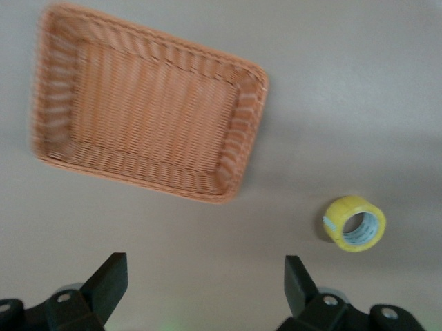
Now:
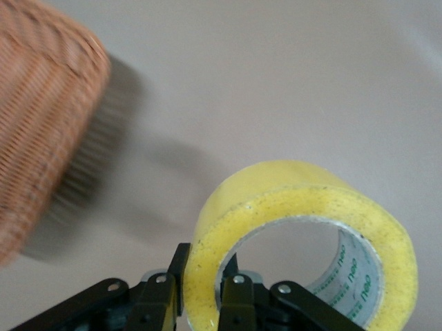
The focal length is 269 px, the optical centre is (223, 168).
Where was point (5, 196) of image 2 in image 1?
[207, 166]
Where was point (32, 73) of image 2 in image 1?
[208, 91]
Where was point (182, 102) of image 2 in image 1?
[295, 87]
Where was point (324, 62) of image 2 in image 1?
[382, 38]
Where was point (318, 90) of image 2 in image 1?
[378, 58]
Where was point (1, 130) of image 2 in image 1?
[197, 129]
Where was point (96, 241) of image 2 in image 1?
[258, 180]
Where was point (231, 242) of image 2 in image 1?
moved
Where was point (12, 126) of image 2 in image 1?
[203, 125]
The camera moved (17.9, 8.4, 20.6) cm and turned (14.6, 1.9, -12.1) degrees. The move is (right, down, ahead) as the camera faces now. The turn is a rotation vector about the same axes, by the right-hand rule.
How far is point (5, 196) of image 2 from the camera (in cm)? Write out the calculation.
Match in image 1: (207, 166)
Lens distortion: small
Without the rotation = (207, 166) rotated by (-14.6, -1.9, 12.1) degrees = (191, 231)
Disparity in x = 191 − 5 = 186 px
Pixels from centre = 191 − 223 = -32 px
Depth = (focal length × move right − pixels from centre × move ahead) / disparity = (269 × 17.9 − (-32) × 20.6) / 186 = (4815.1 − (-659.2)) / 186 = 5474.3 / 186 = 29.4 cm
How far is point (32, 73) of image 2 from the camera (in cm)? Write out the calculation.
Match in image 1: (208, 91)
Lens distortion: small
Without the rotation = (208, 91) rotated by (-14.6, -1.9, 12.1) degrees = (209, 159)
Disparity in x = 209 − 32 = 177 px
Pixels from centre = 209 − 223 = -14 px
Depth = (focal length × move right − pixels from centre × move ahead) / disparity = (269 × 17.9 − (-14) × 20.6) / 177 = (4815.1 − (-288.4)) / 177 = 5103.5 / 177 = 28.8 cm
